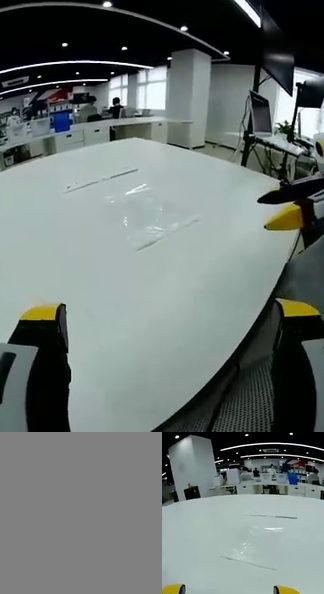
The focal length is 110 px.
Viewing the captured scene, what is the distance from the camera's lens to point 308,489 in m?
2.07

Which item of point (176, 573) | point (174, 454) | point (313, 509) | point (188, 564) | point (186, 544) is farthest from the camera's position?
point (174, 454)

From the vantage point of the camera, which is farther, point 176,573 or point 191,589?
point 176,573

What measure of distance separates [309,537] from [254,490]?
2254mm

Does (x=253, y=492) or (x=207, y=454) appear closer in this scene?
(x=253, y=492)

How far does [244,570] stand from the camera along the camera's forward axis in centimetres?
25.7

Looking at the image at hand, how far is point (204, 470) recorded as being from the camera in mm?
2662

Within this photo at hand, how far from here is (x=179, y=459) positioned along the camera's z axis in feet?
7.70

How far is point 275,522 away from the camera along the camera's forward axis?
511 millimetres

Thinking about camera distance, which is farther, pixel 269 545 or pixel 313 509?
pixel 313 509

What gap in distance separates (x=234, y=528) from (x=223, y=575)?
260 mm

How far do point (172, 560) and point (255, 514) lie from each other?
0.48 m

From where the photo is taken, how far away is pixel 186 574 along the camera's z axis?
240 mm

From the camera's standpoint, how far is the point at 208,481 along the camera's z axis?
280.2 centimetres

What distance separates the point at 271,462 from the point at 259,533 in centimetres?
568.2

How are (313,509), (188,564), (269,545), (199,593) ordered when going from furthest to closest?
(313,509), (269,545), (188,564), (199,593)

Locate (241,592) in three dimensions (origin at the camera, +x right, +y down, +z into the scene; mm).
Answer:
(2, 172, 194)

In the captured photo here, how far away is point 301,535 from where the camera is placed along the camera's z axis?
0.39m

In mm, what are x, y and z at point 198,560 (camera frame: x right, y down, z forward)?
(-138, 147, 297)

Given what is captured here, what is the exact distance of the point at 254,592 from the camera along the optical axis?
19.1 centimetres

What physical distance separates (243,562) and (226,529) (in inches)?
8.69

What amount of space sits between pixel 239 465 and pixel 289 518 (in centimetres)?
515.8

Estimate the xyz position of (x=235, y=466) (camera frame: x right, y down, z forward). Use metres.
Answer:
(-0.286, -2.298, 5.009)
